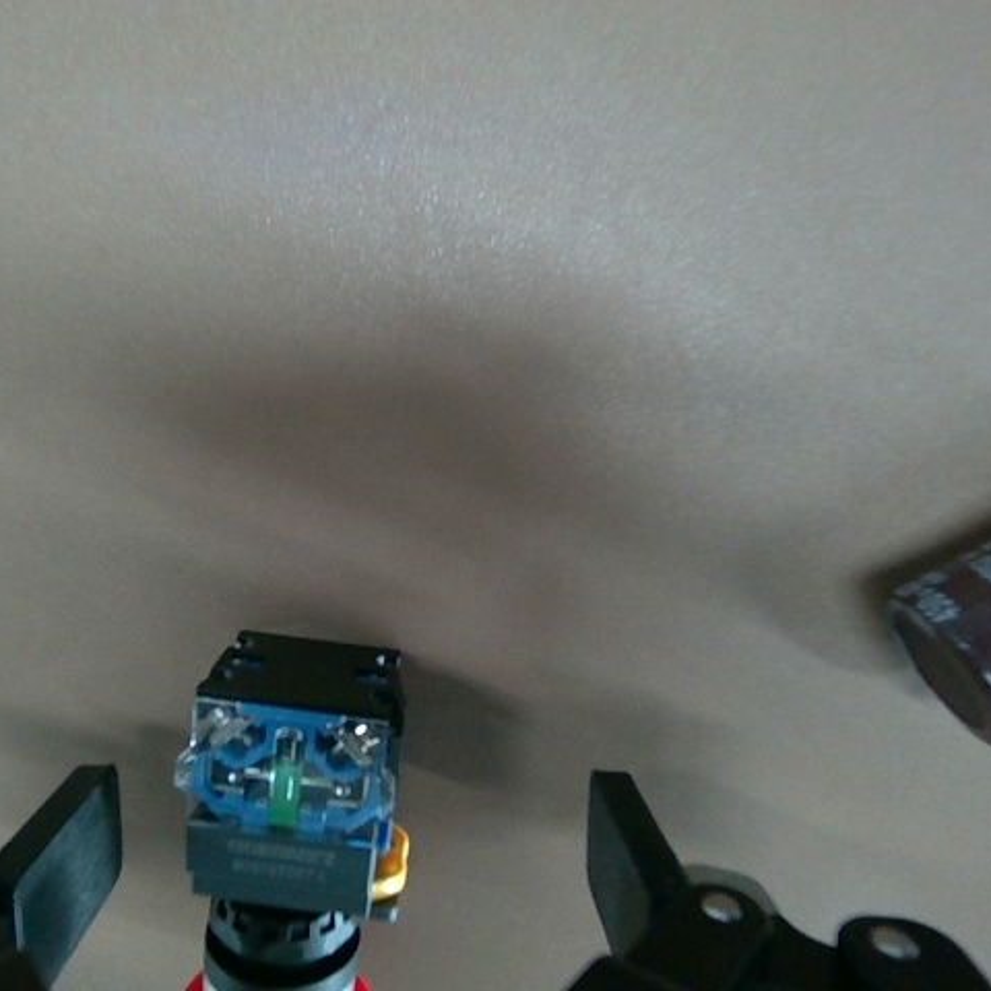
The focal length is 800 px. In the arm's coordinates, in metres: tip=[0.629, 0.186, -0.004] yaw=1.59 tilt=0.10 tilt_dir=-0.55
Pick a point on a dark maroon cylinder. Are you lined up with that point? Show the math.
Dark maroon cylinder: at (979, 624)
Where the gripper would land: (361, 789)
Offset right in the picture ≈ 0.104 m
Offset up in the picture ≈ 0.044 m
Picture right, in the arm's axes = (cos(yaw), sin(yaw)) = (cos(1.59), sin(1.59)) = (-0.019, 1.000)
Picture up, in the arm's axes = (-sin(yaw), cos(yaw)) = (-1.000, -0.019)
Move = offset right × picture right + offset up × picture up = 0.104 × (-0.019, 1.000) + 0.044 × (-1.000, -0.019) = (-0.046, 0.103) m
Target = tip + move = (0.629, 0.186) + (-0.046, 0.103) = (0.583, 0.289) m
Distance to move = √((-0.046)² + 0.103²) = 0.113 m
Lined up (within 0.02 m)? 0.113 ≥ 0.02, so no
